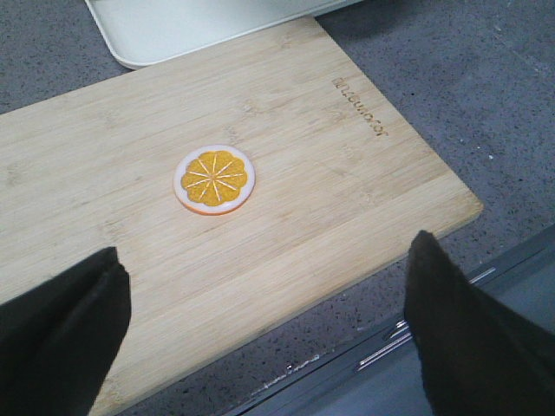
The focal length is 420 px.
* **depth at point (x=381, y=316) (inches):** 11
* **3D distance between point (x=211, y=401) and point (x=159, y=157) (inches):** 7
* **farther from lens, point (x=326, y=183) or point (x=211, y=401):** point (x=326, y=183)
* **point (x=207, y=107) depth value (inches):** 14
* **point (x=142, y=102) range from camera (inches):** 14
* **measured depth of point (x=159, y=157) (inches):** 13
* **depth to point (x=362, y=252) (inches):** 11
